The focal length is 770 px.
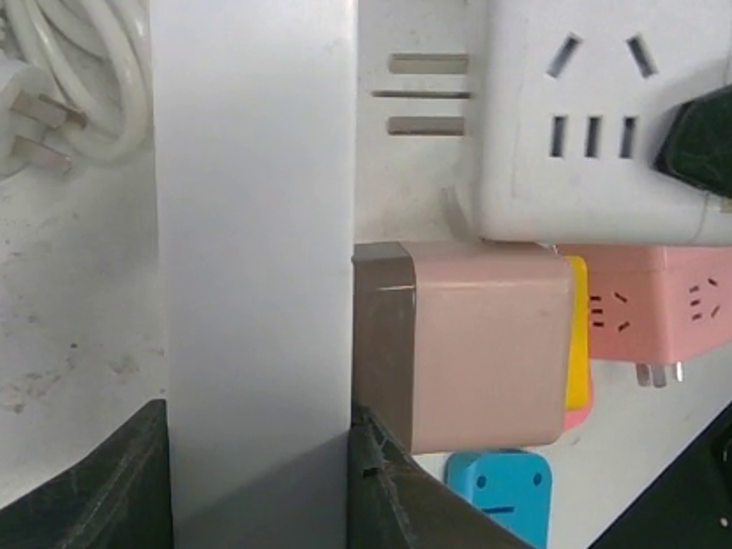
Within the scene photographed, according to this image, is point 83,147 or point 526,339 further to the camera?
point 83,147

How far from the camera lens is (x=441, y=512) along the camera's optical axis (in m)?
0.090

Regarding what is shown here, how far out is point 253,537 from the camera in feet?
0.424

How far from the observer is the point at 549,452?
1.280ft

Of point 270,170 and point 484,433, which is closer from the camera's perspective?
point 270,170

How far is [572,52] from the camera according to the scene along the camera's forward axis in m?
0.145

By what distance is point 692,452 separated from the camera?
0.459m

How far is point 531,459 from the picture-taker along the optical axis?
1.183 ft

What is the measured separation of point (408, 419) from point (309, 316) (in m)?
0.040

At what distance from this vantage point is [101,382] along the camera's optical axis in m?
0.262

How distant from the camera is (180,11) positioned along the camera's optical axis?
110 mm

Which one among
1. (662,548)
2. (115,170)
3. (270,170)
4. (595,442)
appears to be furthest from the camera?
(662,548)

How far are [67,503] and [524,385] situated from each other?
9.4 centimetres

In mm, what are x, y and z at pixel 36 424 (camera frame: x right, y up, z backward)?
(-113, -51, -249)

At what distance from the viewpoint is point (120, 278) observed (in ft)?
0.877

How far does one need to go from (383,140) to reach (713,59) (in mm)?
199

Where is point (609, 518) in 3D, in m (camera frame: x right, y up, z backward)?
(0.131, -0.132, -0.418)

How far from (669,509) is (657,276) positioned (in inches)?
6.78

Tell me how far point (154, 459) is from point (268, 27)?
0.217 ft

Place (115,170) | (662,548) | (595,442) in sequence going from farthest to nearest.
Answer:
(662,548) → (595,442) → (115,170)

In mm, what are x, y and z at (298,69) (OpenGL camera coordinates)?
(-10, 30, -114)

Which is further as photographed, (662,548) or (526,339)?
(662,548)
